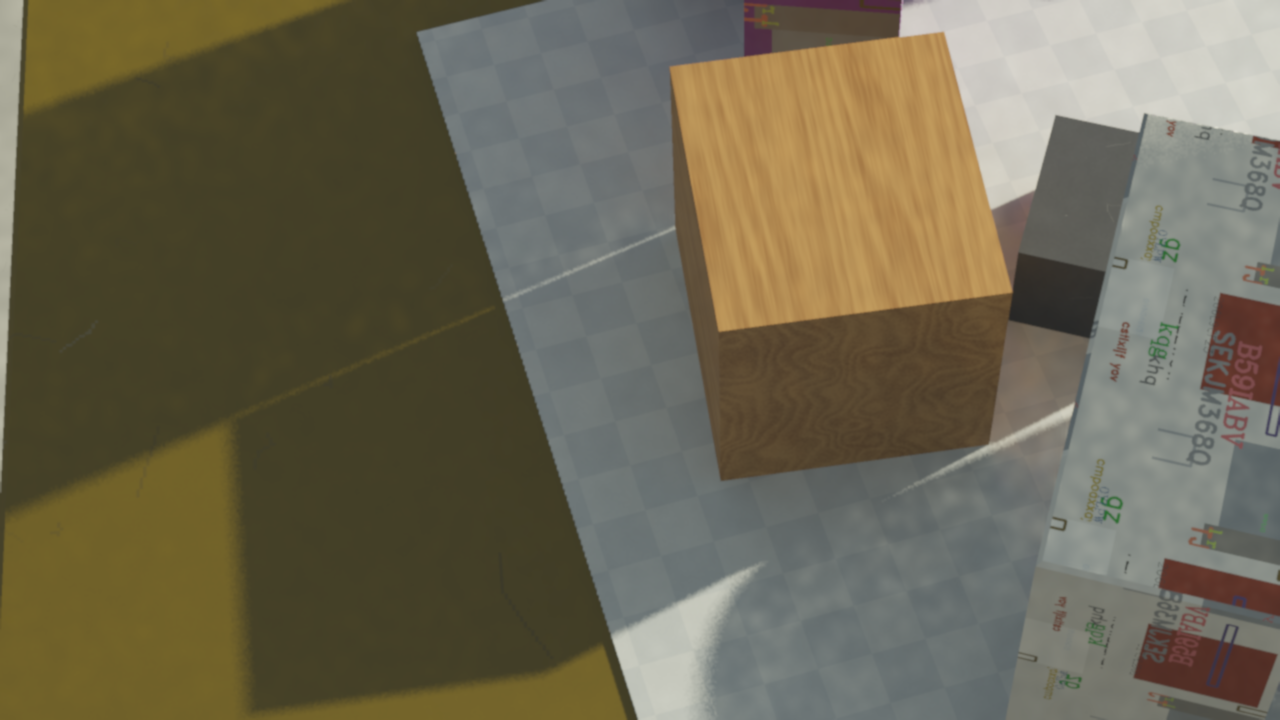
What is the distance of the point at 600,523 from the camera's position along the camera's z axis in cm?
61.1

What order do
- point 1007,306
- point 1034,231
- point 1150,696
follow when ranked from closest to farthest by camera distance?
point 1150,696 < point 1007,306 < point 1034,231

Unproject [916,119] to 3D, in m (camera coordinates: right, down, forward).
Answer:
(0.062, -0.054, 0.592)

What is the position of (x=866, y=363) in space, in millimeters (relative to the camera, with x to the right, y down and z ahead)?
(50, 1, 582)

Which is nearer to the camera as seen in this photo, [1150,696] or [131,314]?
[1150,696]

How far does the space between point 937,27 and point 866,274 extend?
0.456 feet

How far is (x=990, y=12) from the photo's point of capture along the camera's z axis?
0.690 m

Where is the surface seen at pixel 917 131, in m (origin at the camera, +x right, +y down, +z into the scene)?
(0.062, -0.051, 0.591)

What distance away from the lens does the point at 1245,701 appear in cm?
42.6

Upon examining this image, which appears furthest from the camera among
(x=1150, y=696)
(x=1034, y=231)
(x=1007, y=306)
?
(x=1034, y=231)

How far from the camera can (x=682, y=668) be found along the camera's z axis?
591 mm

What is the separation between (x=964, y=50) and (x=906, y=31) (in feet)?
0.053

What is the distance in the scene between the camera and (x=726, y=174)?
23.06 inches

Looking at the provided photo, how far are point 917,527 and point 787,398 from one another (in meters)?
0.047

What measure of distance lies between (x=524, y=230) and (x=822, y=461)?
0.326ft

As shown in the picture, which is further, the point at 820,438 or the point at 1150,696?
the point at 820,438

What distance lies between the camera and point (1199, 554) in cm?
40.9

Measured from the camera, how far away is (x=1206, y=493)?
1.359ft

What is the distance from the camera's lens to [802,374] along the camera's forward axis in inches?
22.93

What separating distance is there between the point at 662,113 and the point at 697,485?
11.0 centimetres

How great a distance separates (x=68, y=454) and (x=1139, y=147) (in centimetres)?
28.8

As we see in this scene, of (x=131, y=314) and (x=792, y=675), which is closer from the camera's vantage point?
(x=792, y=675)

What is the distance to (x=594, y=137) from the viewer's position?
2.205 ft
